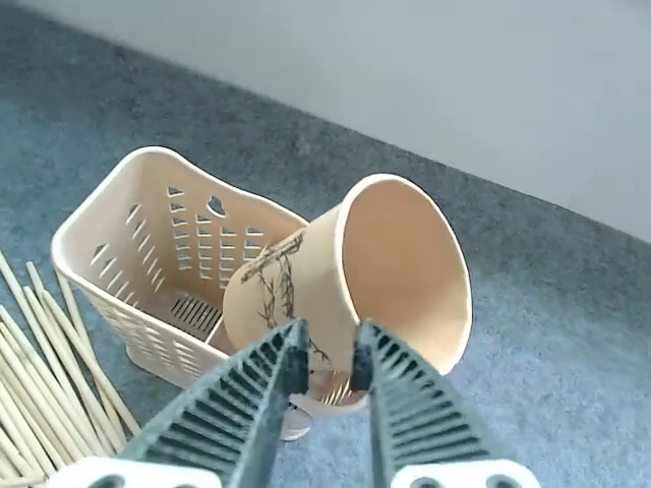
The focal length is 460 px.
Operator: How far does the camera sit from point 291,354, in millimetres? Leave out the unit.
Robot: 114
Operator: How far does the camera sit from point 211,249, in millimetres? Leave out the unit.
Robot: 286
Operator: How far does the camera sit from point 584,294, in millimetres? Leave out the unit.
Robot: 441
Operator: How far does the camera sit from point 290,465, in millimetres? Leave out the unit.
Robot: 316
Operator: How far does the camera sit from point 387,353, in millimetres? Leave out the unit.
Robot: 111
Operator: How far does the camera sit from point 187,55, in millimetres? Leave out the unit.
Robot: 452
